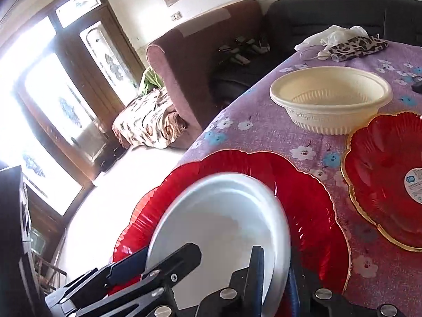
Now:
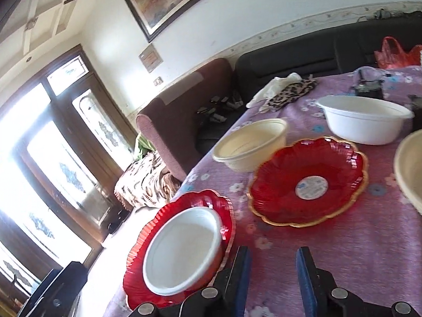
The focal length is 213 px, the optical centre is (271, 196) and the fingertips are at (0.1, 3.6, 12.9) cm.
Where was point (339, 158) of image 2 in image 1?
out of view
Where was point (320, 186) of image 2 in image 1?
out of view
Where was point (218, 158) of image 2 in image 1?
[281, 100]
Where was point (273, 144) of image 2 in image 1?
[374, 106]
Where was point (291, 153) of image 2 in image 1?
[396, 127]
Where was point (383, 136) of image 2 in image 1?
out of view
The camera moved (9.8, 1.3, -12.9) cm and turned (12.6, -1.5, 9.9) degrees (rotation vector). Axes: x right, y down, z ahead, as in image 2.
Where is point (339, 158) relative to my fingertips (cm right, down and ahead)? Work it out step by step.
In image 1: out of view, so can't triangulate
Depth by eye ≈ 29.2 cm
Right of the camera ≈ 9.7 cm
Down from the camera ≈ -5.5 cm
Offset = (right, down, depth) - fingertips = (9.7, -5.5, 29.2) - (0.1, 3.6, 12.9) = (9.6, -9.1, 16.3) cm
Would the fingertips close on that exact spot? no
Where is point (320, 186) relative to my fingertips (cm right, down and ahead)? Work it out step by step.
In image 1: out of view, so can't triangulate
Depth by eye ≈ 28.9 cm
Right of the camera = (x - centre x) × depth / focal length = (320 - 271) × 28.9 / 213 = 6.6 cm
Down from the camera = (y - centre y) × depth / focal length = (186 - 196) × 28.9 / 213 = -1.4 cm
Offset = (right, down, depth) - fingertips = (6.6, -1.4, 28.9) - (0.1, 3.6, 12.9) = (6.5, -5.0, 16.0) cm
Would the fingertips close on that exact spot? no
